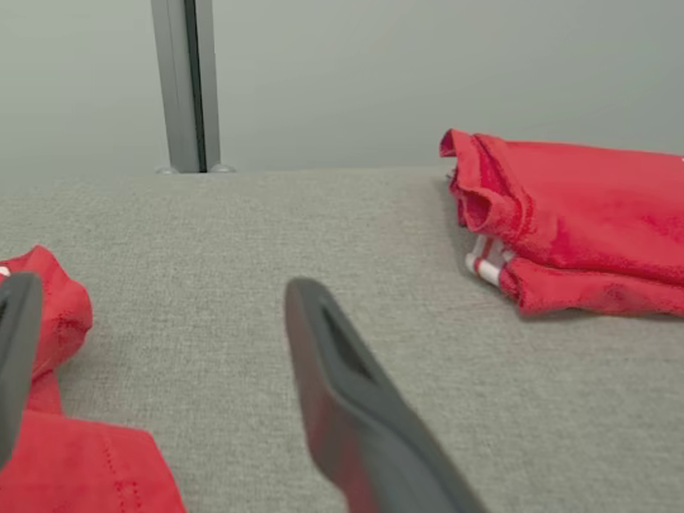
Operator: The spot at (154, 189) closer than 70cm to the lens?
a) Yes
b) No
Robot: a
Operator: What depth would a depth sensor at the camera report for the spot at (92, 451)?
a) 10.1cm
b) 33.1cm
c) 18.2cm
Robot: c
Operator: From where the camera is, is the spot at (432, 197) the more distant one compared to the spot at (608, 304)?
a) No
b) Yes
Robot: b
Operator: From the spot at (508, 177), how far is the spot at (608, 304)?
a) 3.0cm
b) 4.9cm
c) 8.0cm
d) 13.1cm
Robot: c
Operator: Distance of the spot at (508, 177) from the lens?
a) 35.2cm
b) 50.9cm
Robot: a
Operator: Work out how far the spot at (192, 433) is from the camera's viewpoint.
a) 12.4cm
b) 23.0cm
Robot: b
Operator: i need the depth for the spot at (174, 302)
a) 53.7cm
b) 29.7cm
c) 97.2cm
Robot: b
